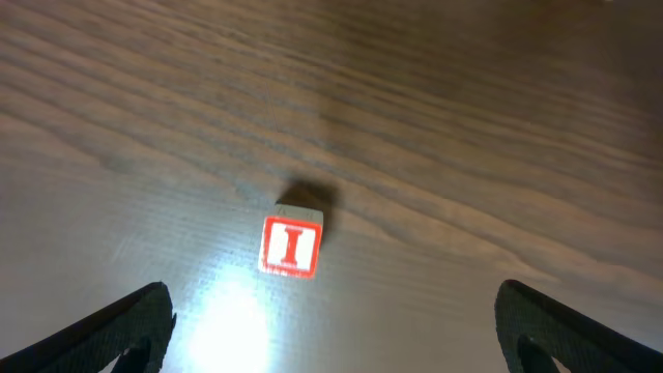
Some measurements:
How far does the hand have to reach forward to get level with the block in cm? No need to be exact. About 8 cm along the axis.
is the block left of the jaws Yes.
